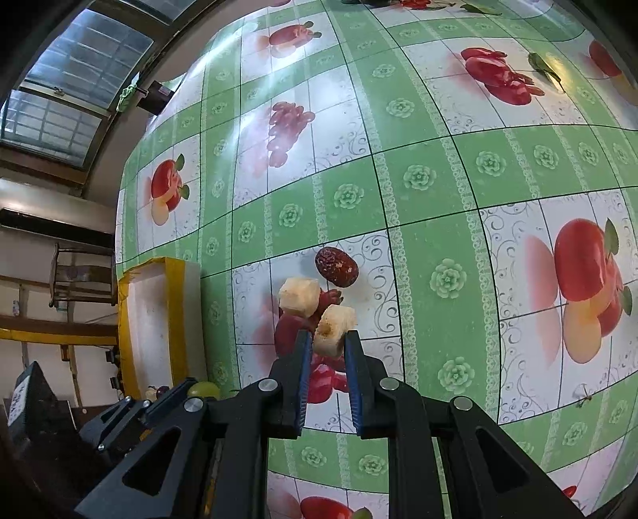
Prompt: To pick up the pale fruit chunk, how wide is it across?
Response: 1.4 cm.

Prompt: How long is the date?
Response: 3.0 cm.

Prompt: Does the date have a width larger than 1 cm?
Response: Yes.

Prompt: Check the length of the pale fruit chunk.
Response: 2.8 cm.

Prompt: Distance of the pale fruit chunk at x=333, y=327 relative to the date at x=336, y=266?
Response: 4.2 cm.

